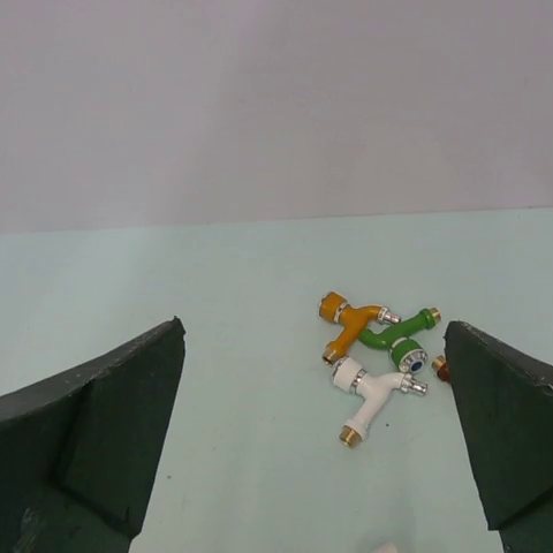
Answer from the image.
Input: Along the gripper's pointing direction, would the orange faucet at column 349, row 324 lie beyond a 400 millimeters advance?
A: Yes
B: No
Output: B: No
Input: From the wrist camera view, is the orange faucet at column 349, row 324 on the gripper's left side?
A: Yes
B: No
Output: B: No
